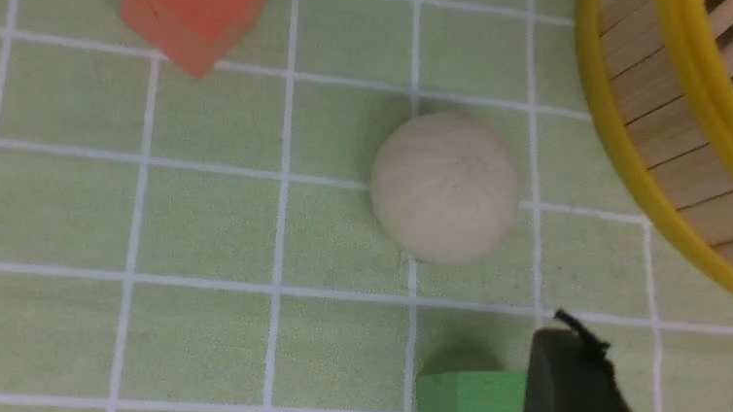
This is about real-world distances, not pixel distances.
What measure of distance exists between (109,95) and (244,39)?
52mm

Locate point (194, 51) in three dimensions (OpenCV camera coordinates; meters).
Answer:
(-0.056, -0.050, 0.281)

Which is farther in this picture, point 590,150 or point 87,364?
point 590,150

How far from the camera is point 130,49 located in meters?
0.297

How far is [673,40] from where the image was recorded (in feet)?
0.978

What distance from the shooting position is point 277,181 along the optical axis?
30.1cm

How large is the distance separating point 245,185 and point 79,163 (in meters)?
0.055

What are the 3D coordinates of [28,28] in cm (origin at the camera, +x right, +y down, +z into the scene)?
(-11.3, -5.9, 28.7)

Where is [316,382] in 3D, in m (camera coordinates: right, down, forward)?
(-0.016, 0.058, 0.289)

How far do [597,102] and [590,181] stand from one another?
3.1 centimetres

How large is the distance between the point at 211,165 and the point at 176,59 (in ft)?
0.126

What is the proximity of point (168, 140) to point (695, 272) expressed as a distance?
206 millimetres

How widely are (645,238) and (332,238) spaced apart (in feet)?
0.410

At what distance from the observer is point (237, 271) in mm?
289

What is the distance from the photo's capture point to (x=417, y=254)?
29.4 cm

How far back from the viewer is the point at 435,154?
0.939ft

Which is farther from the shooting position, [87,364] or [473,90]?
[473,90]

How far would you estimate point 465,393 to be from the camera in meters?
0.269

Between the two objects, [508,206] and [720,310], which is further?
[720,310]

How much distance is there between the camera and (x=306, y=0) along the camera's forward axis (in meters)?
0.323

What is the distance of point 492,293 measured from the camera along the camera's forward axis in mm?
317
